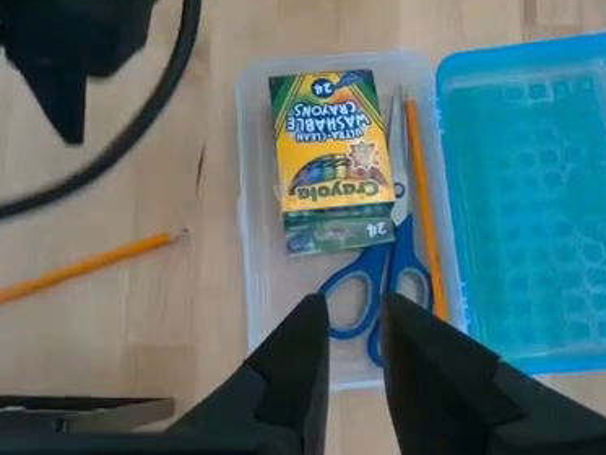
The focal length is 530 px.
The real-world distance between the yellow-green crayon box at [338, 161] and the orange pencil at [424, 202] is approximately 3in.
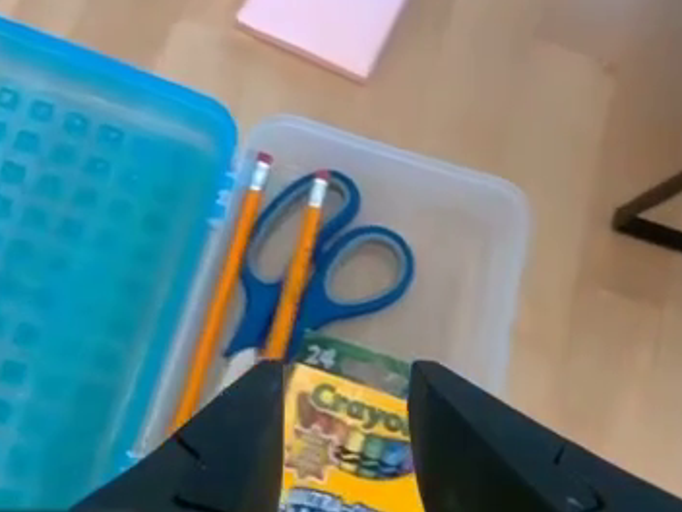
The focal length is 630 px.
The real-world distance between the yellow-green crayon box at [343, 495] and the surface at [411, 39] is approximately 9in.
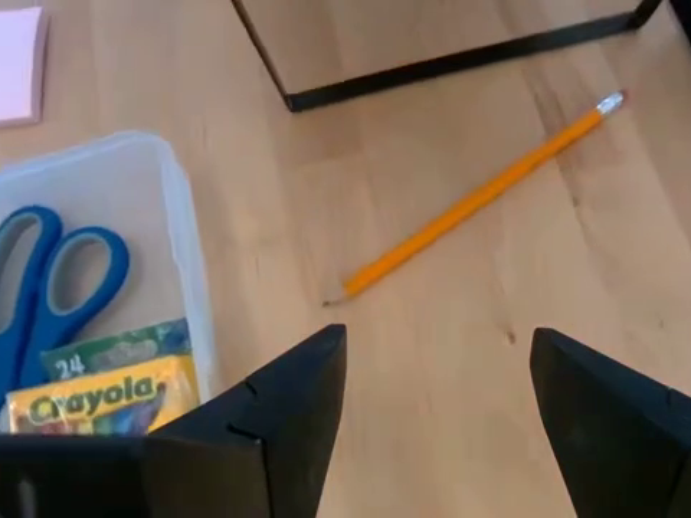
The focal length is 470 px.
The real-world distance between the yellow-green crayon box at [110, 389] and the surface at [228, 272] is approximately 3in.
